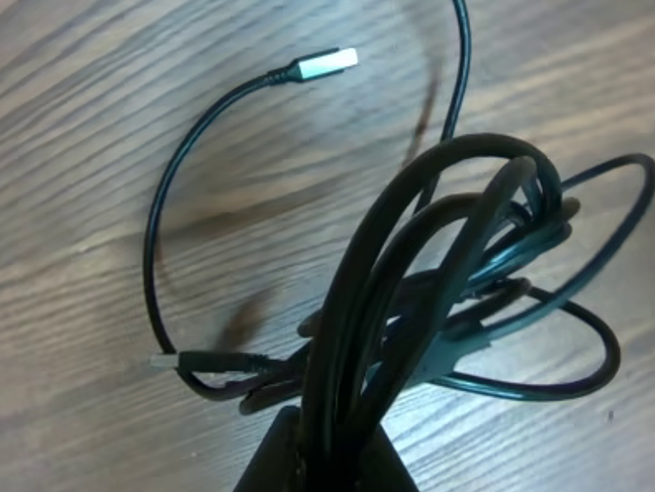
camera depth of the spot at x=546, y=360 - 30.9 cm
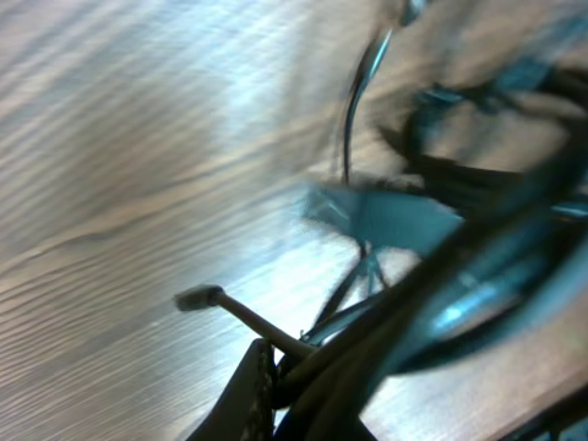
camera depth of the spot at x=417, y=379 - 34.5 cm
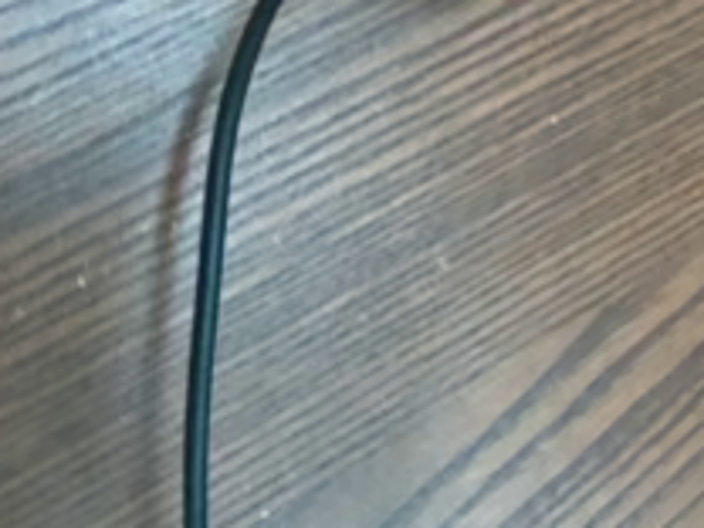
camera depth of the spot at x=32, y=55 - 22.7 cm
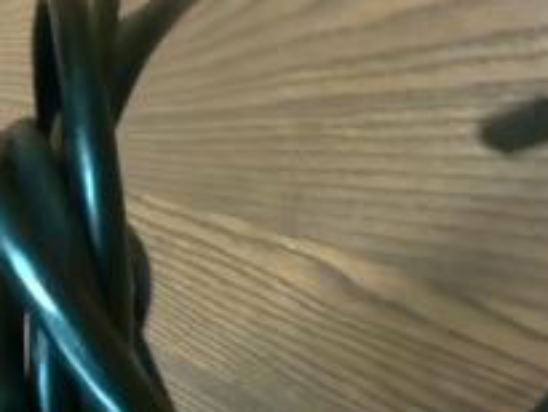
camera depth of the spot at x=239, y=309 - 41.1 cm
